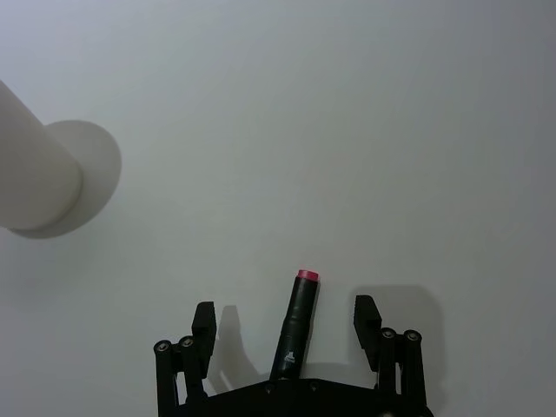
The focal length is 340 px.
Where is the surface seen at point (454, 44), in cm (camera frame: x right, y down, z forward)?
(14.1, -12.9, 26.7)

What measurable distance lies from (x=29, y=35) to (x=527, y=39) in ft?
1.367

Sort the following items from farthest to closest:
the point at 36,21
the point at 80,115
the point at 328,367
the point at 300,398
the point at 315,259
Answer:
the point at 36,21 → the point at 80,115 → the point at 315,259 → the point at 328,367 → the point at 300,398

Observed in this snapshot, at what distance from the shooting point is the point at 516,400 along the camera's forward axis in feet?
0.586

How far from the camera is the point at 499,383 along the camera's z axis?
0.182 metres

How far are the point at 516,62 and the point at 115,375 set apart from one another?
352 millimetres

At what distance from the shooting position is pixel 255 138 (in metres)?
0.250

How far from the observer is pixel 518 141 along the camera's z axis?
233 millimetres

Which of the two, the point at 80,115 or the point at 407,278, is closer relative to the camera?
the point at 407,278

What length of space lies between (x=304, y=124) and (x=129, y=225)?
0.469 feet

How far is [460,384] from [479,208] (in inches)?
4.18

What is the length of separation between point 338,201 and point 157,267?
0.126 m

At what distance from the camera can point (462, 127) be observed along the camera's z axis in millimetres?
241

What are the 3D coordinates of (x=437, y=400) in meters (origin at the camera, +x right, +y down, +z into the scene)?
(0.087, 0.103, 0.182)

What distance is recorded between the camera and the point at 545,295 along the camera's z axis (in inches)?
7.73

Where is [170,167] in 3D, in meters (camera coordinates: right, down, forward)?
(-0.075, -0.030, 0.246)

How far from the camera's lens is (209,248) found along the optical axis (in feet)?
0.733

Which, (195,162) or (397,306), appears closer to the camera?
(397,306)

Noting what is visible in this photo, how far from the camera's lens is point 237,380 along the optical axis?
7.60 inches

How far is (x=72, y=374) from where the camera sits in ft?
0.663

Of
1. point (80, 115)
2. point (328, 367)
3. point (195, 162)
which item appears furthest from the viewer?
point (80, 115)

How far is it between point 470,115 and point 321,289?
6.50 inches

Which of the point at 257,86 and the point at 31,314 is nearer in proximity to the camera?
the point at 31,314
